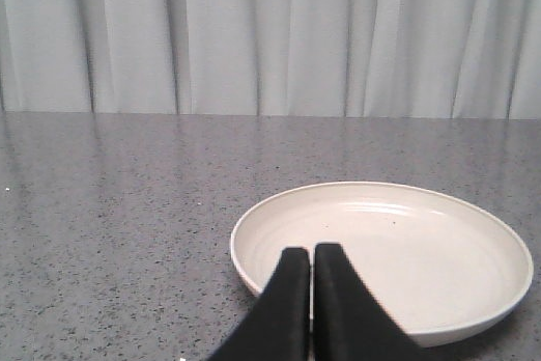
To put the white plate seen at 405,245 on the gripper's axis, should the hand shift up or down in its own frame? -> down
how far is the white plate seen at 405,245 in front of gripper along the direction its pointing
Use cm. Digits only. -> 22.6
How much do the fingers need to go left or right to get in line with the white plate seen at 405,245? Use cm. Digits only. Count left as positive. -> -7.6
